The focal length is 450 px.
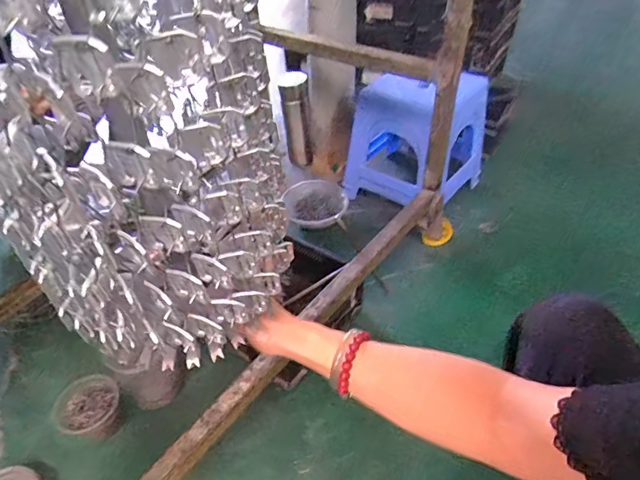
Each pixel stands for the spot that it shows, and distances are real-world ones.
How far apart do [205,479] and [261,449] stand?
0.099 metres

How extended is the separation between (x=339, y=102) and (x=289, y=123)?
0.196 metres

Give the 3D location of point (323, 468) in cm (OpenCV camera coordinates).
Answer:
(0.5, 36.3, 71.2)

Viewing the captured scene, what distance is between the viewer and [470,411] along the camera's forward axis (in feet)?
1.242

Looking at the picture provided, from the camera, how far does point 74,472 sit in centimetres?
70.5

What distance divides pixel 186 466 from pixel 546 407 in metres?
0.439

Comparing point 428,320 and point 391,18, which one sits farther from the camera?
point 391,18

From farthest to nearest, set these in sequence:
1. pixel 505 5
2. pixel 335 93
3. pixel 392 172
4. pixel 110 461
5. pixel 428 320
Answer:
pixel 505 5 → pixel 392 172 → pixel 335 93 → pixel 428 320 → pixel 110 461

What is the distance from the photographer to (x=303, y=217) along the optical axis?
1.099 metres

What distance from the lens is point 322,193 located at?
114.9 centimetres

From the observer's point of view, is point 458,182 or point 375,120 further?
point 458,182

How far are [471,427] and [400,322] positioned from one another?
573 millimetres

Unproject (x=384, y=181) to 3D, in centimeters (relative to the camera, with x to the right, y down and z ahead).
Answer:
(15.9, -14.5, 112.3)

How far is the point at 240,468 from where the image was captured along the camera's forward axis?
28.48 inches

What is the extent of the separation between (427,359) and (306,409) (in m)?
0.413

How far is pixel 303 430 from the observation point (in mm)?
753

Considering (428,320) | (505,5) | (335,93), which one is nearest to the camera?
(428,320)

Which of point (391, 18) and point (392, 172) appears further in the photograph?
point (391, 18)

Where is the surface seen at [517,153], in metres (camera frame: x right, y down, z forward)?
(0.575, -0.253, 1.350)

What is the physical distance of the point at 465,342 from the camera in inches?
38.54

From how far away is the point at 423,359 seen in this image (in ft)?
1.380

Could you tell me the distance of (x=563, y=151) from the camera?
4.207 ft

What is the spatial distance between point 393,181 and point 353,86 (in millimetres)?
243
